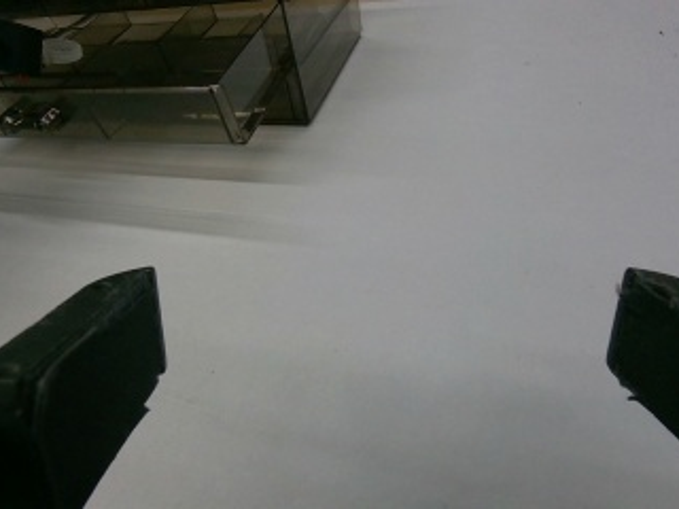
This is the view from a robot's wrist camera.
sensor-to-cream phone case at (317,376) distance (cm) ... Not found
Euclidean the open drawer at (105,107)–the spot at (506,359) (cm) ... 20.5
